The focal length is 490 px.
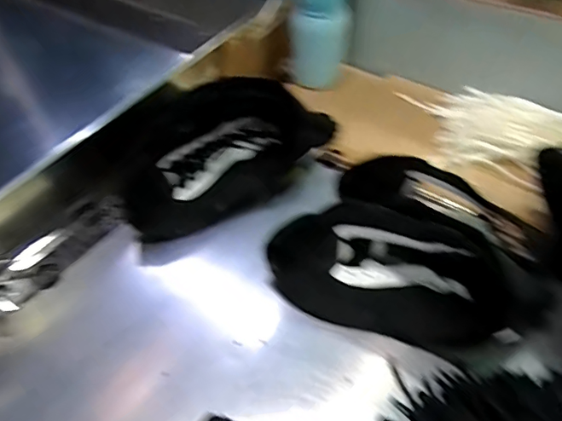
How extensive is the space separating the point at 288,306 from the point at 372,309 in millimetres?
89

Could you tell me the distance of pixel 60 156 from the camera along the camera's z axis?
21.80 inches

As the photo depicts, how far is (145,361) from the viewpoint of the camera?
49.4cm

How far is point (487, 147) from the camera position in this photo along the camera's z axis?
65.5cm

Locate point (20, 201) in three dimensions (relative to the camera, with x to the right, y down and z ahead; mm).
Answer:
(-296, -10, 533)

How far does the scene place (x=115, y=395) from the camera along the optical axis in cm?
47.4

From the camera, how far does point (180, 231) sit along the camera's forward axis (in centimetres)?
60.8

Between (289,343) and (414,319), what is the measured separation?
0.439 ft

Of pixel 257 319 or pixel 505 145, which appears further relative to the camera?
pixel 505 145

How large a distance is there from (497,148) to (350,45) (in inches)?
11.68

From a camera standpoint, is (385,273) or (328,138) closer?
(385,273)

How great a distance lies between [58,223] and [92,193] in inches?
2.34

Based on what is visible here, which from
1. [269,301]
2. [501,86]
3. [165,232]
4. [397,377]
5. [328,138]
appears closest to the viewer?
[397,377]

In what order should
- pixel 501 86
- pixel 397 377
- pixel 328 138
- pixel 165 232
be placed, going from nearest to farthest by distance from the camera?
pixel 397 377, pixel 165 232, pixel 328 138, pixel 501 86

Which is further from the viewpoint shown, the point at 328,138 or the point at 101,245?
the point at 328,138

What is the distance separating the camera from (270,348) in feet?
1.657

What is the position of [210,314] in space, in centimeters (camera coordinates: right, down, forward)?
(-7.8, 11.4, 52.8)

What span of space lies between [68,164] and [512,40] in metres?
0.663

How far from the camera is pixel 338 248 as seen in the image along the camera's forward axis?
1.798 feet

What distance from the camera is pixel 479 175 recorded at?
0.650 meters

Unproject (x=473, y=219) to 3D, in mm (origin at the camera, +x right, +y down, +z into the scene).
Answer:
(224, 11, 583)

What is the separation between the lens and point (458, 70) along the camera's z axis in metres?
0.806

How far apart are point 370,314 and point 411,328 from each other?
1.70 inches
